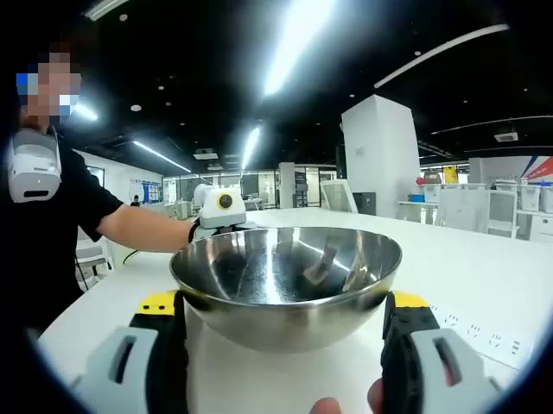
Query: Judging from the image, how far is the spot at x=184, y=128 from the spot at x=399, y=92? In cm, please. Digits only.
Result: 465.8
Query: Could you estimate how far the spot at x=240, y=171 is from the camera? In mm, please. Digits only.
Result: 6052
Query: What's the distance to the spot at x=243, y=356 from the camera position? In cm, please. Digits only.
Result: 13.6
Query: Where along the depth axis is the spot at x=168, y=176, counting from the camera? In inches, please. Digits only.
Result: 234.7
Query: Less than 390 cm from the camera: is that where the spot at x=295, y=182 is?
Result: No.
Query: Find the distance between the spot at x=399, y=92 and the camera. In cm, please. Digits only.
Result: 233.8
